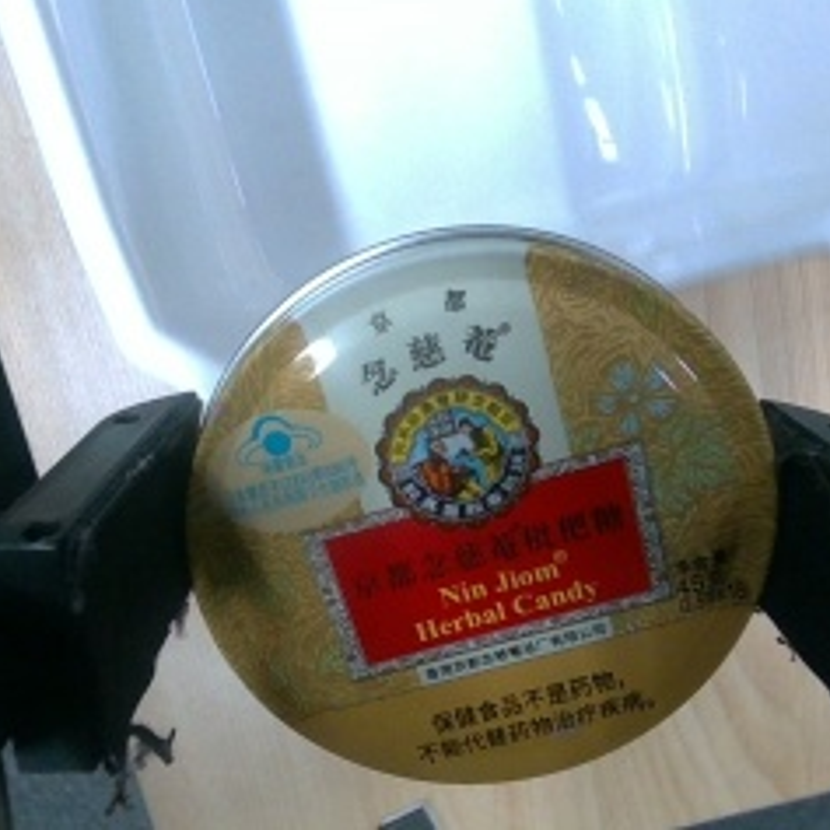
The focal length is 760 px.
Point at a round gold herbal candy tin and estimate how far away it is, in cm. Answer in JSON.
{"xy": [485, 495], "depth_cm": 8.4}
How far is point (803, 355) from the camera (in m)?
0.273
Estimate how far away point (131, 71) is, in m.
0.238
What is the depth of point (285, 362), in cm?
8.1
